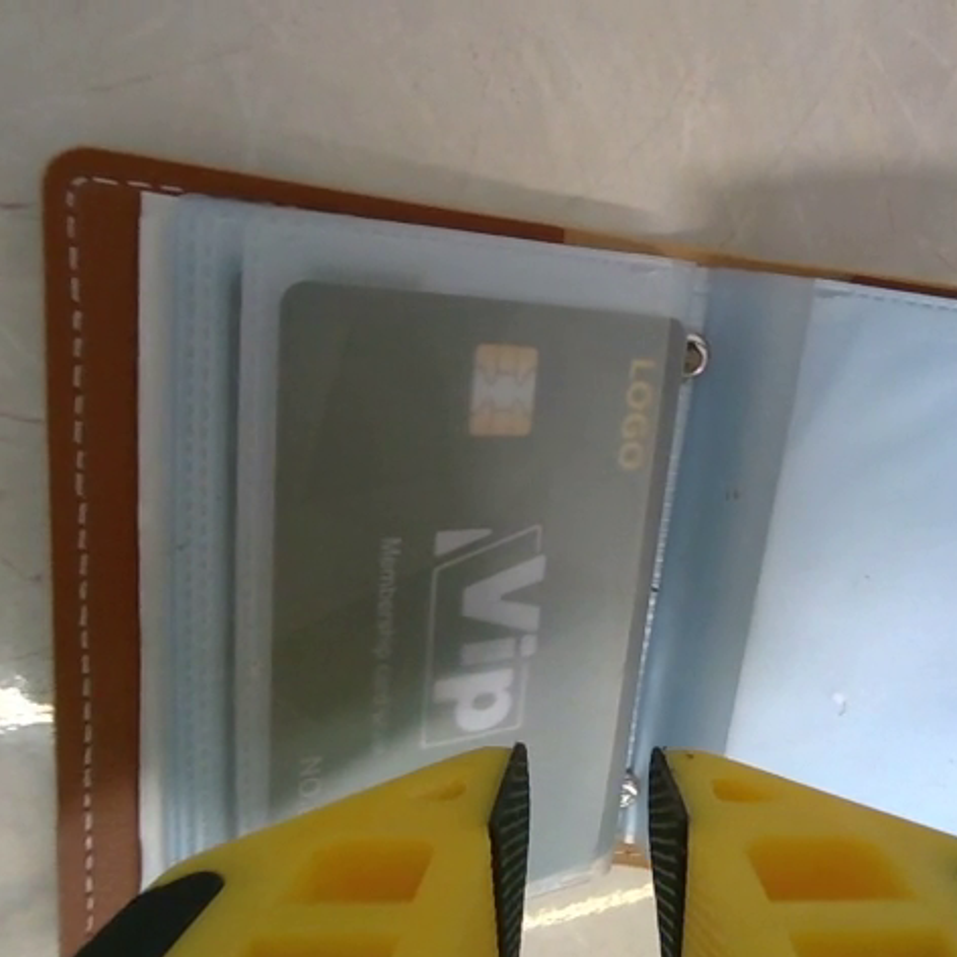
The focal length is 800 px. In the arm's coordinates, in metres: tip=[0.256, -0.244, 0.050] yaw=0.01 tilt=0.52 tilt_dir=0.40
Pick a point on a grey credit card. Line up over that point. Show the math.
Grey credit card: pixel (455, 548)
Where the gripper would land: (516, 704)
Offset right in the image ≈ -0.009 m
Offset up in the image ≈ 0.026 m
Image right, in the arm's axes = (cos(yaw), sin(yaw)) = (cos(0.01), sin(0.01)) = (1.000, 0.010)
Image up, in the arm's axes = (-sin(yaw), cos(yaw)) = (-0.010, 1.000)
Move = offset right × image right + offset up × image up = -0.009 × (1.000, 0.010) + 0.026 × (-0.010, 1.000) = (-0.009, 0.026) m
Target = tip + move = (0.256, -0.244) + (-0.009, 0.026) = (0.247, -0.218) m
Length of the move = √((-0.009)² + 0.026²) = 0.028 m
Already lined up (within 0.02 m)? 0.028 ≥ 0.02, so no
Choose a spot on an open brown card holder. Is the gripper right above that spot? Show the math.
Open brown card holder: pixel (69, 507)
Where the gripper would land: (516, 704)
Offset right in the image ≈ -0.050 m
Offset up in the image ≈ 0.034 m
Image right, in the arm's axes = (cos(yaw), sin(yaw)) = (cos(0.01), sin(0.01)) = (1.000, 0.010)
Image up, in the arm's axes = (-sin(yaw), cos(yaw)) = (-0.010, 1.000)
Move = offset right × image right + offset up × image up = -0.050 × (1.000, 0.010) + 0.034 × (-0.010, 1.000) = (-0.050, 0.034) m
Target = tip + move = (0.256, -0.244) + (-0.050, 0.034) = (0.206, -0.210) m
Length of the move = √((-0.050)² + 0.034²) = 0.060 m
Lined up (within 0.02 m)? 0.060 ≥ 0.02, so no
